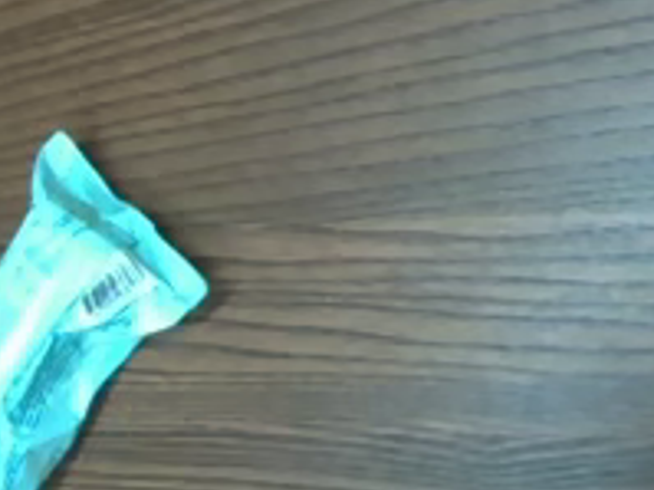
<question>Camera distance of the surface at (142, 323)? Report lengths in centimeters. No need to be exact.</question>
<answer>38 centimeters.</answer>
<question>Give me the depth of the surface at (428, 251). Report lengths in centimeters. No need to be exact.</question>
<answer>37 centimeters.</answer>
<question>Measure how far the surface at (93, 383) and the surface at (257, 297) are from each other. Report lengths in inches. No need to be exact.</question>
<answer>3 inches.</answer>
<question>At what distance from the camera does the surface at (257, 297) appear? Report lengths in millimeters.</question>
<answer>388 millimeters.</answer>
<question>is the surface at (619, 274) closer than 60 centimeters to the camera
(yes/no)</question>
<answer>Yes.</answer>
